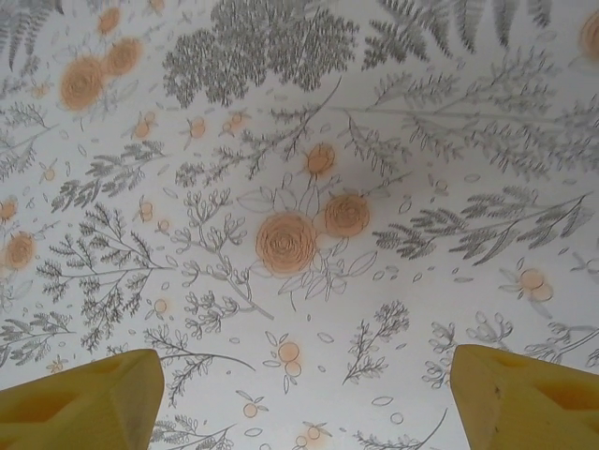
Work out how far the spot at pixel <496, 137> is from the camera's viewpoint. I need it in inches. 8.0 inches
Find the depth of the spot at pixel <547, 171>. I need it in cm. 19.3 centimeters
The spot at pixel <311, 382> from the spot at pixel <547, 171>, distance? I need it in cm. 17.4 centimeters
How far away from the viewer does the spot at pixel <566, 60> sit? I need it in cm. 19.8 centimeters
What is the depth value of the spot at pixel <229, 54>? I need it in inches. 10.2 inches
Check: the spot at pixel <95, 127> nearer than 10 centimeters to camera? No
